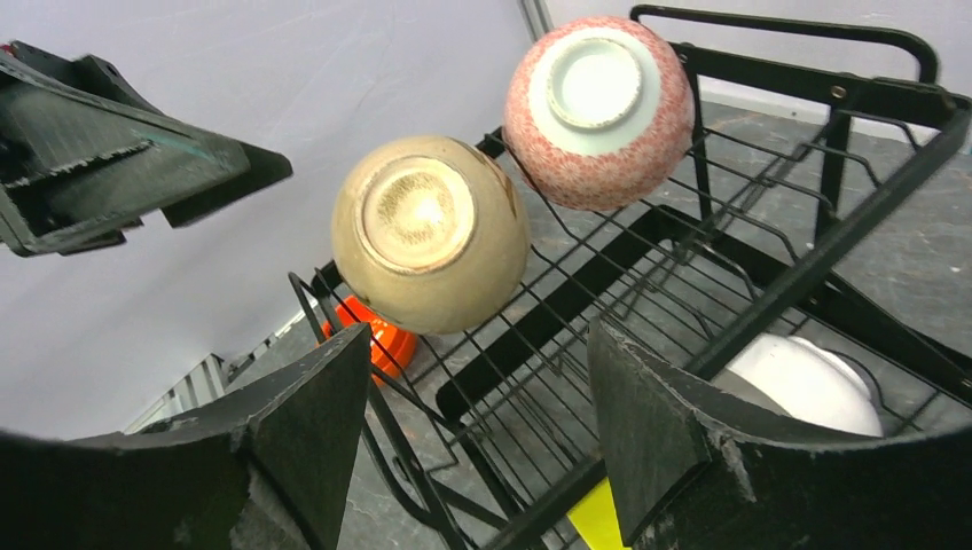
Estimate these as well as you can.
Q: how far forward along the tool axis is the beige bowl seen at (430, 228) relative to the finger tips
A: 8.9 centimetres.
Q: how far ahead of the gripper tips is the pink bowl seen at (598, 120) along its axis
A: 14.2 centimetres.
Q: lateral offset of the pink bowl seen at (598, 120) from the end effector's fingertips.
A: 6.1 centimetres to the right.
